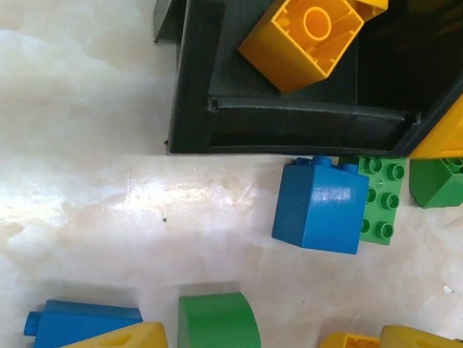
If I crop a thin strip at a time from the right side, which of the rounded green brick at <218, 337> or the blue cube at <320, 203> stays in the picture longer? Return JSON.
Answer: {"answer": "the rounded green brick"}
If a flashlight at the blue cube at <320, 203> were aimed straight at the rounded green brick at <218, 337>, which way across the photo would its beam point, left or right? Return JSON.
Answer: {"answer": "left"}
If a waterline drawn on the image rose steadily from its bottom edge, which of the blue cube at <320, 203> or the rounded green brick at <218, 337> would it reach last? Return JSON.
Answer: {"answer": "the blue cube"}
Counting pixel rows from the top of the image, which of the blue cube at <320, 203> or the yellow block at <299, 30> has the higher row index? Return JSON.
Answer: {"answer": "the blue cube"}
